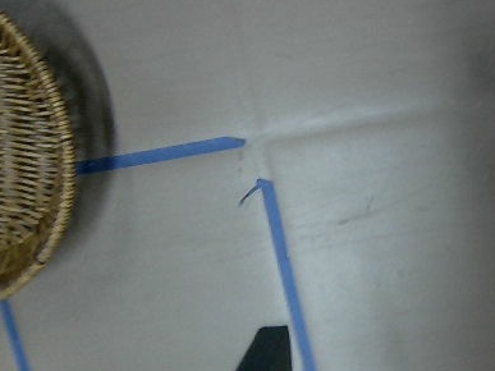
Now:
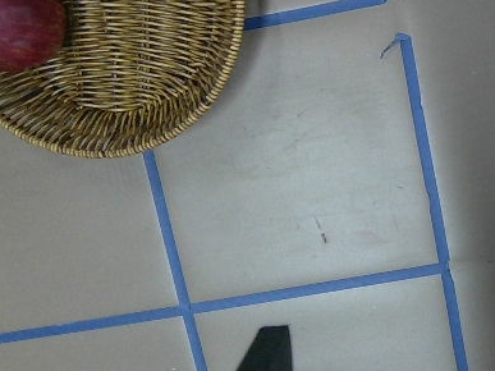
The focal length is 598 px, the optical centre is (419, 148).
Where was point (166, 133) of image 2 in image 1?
[3, 292]
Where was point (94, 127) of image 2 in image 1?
out of view
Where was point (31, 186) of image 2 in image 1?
out of view
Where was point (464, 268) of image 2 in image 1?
out of view
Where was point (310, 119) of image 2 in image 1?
[168, 268]
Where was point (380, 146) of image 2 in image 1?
[245, 298]
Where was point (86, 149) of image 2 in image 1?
out of view
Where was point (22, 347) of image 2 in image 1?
out of view
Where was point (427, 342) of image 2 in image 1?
out of view
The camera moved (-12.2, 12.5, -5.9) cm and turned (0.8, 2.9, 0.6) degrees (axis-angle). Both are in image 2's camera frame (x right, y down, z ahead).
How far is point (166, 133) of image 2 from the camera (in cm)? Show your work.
Same point in image 1: (3, 292)
Lens distortion: small
With the camera's turn undone = (3, 292) rotated by (-0.8, -2.9, -0.6) degrees = (-44, 311)
Parallax in x = -44 - 166 = -210 px
Pixels from centre = -44 - 419 = -463 px
Depth = (focal length * move right - pixels from centre * move ahead) / parallax = (598 * (-12.2) - (-463) * (-5.9)) / (-210) = (-7295.6 - 2731.7) / (-210) = -10027.3 / (-210) = 47.7 cm
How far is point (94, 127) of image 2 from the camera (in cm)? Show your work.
Same point in image 1: out of view, so can't triangulate
Depth by eye ~ 48.9 cm
